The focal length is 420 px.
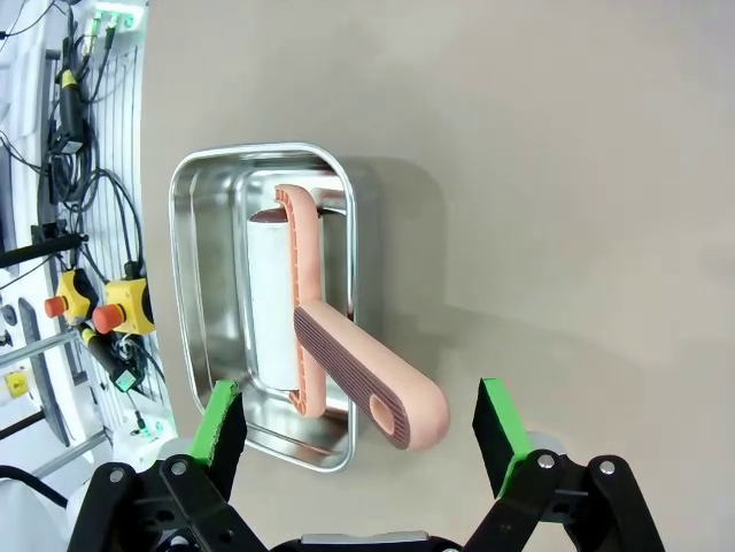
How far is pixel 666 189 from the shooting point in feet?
0.541

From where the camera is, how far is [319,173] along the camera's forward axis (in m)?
0.240

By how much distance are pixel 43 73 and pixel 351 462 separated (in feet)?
2.957

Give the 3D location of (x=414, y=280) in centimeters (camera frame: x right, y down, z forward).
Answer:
(2.6, -0.2, 23.6)

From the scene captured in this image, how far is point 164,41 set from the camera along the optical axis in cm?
27.7

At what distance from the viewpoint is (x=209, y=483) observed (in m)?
0.086

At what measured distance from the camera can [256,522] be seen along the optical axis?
0.370 meters

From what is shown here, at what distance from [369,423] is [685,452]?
0.210m

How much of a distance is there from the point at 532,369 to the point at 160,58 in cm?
36.1

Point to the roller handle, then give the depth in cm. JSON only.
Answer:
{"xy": [355, 385], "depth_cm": 15.4}

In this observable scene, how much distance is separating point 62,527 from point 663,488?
2.301 ft

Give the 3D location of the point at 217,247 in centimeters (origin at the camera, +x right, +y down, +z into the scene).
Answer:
(-10.1, -2.3, 26.6)

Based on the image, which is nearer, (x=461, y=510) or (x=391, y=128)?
(x=391, y=128)

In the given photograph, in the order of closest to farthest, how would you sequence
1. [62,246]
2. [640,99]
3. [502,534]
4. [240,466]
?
1. [502,534]
2. [640,99]
3. [240,466]
4. [62,246]

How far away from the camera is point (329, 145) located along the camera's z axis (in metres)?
0.239

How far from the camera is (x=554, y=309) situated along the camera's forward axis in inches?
8.06

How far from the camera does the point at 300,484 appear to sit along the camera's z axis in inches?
12.70

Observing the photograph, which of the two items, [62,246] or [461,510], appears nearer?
[461,510]
